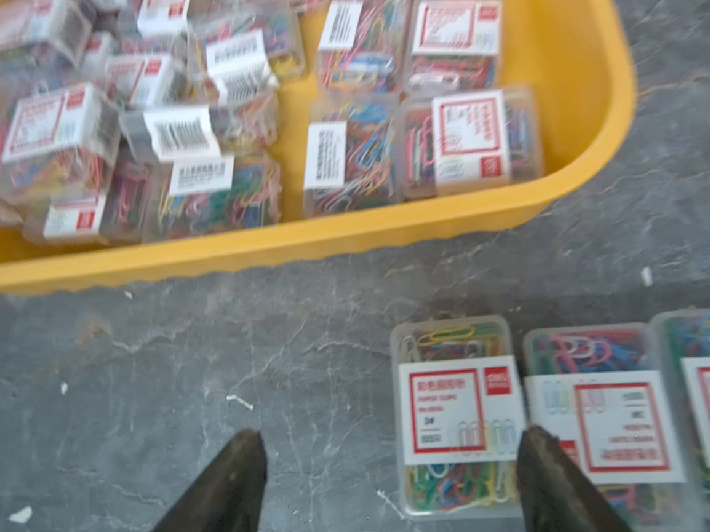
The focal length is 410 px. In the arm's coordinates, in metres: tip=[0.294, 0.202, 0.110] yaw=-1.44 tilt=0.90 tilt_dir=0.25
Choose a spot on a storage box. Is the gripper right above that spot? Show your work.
Storage box: at (223, 254)
Where the gripper would land: (421, 434)
Offset right in the picture ≈ -0.069 m
Offset up in the picture ≈ 0.057 m
Picture right, in the arm's axes = (cos(yaw), sin(yaw)) = (cos(-1.44), sin(-1.44)) = (0.130, -0.991)
Picture up, in the arm's axes = (-sin(yaw), cos(yaw)) = (0.991, 0.130)
Move = offset right · picture right + offset up · picture up = -0.069 · (0.130, -0.991) + 0.057 · (0.991, 0.130) = (0.048, 0.076) m
Target = tip + move = (0.294, 0.202) + (0.048, 0.076) = (0.342, 0.278) m
Length of the move = √(0.048² + 0.076²) = 0.090 m
Lined up (within 0.02 m)? 0.090 ≥ 0.02, so no
